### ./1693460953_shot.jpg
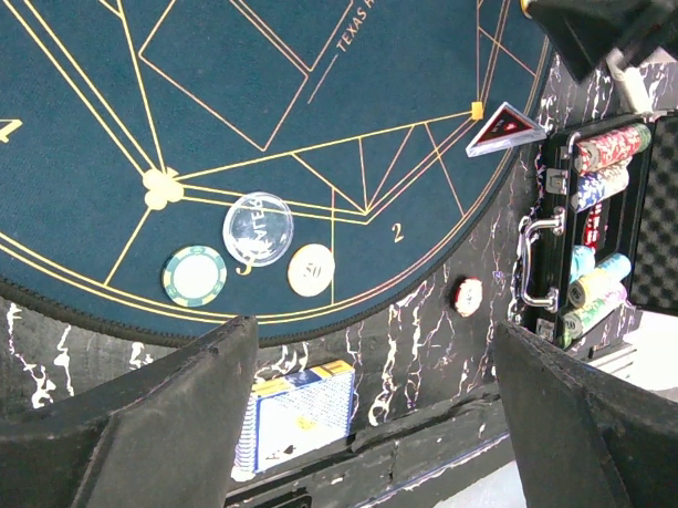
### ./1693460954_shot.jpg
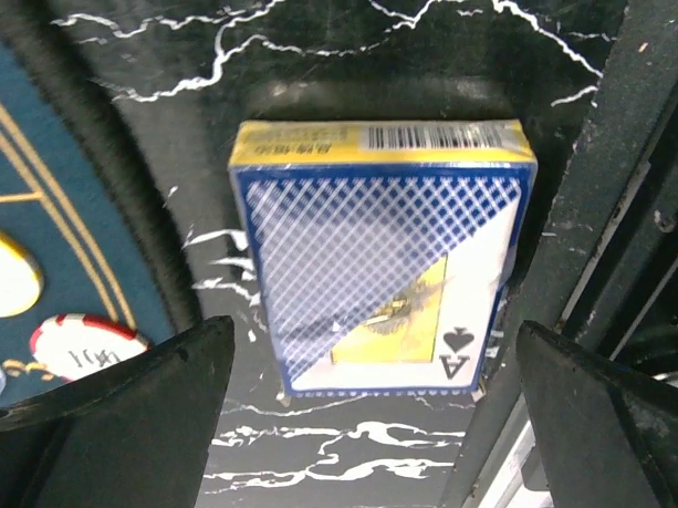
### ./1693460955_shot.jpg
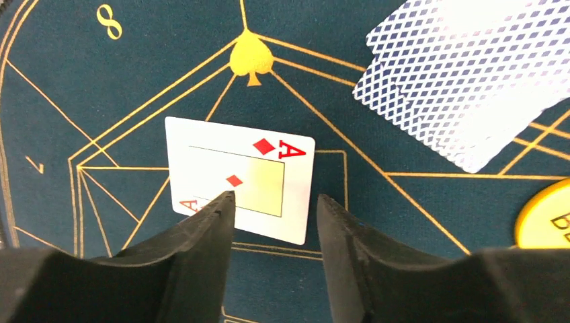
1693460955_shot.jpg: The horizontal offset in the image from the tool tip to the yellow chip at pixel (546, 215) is 10.7 centimeters right.
